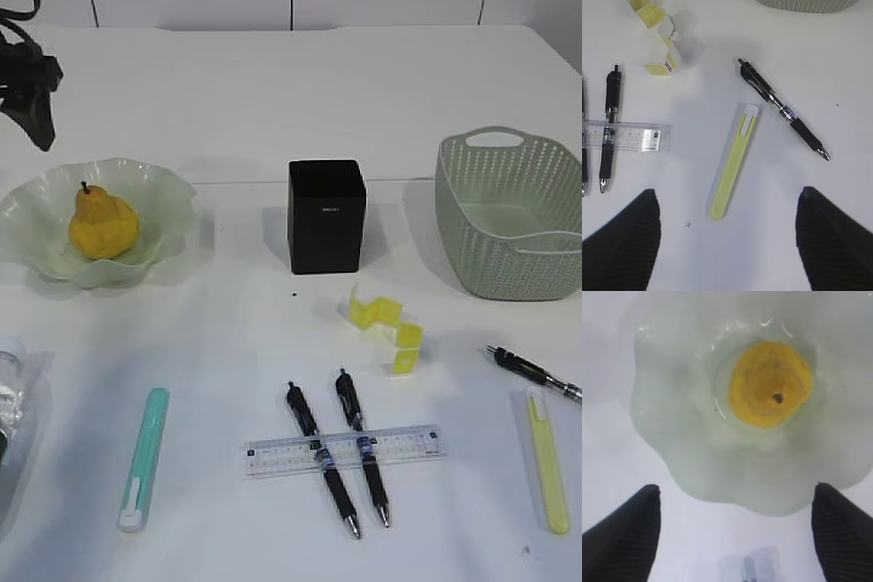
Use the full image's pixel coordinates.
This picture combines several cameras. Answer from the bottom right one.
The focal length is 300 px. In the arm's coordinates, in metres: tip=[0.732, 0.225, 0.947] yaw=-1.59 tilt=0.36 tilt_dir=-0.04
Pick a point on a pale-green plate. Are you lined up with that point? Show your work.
Pale-green plate: pixel (677, 430)
Where the gripper would land: (733, 457)
Offset right in the image ≈ -0.056 m
Offset up in the image ≈ 0.026 m
Image right, in the arm's axes = (cos(yaw), sin(yaw)) = (cos(-1.59), sin(-1.59)) = (-0.019, -1.000)
Image up, in the arm's axes = (-sin(yaw), cos(yaw)) = (1.000, -0.019)
Move = offset right * image right + offset up * image up = -0.056 * (-0.019, -1.000) + 0.026 * (1.000, -0.019) = (0.027, 0.056) m
New position = tip + move = (0.732, 0.225) + (0.027, 0.056) = (0.759, 0.281) m
Distance to move = sqrt(0.027^2 + 0.056^2) = 0.062 m
Lined up (within 0.02 m)? 0.062 >= 0.02, so no
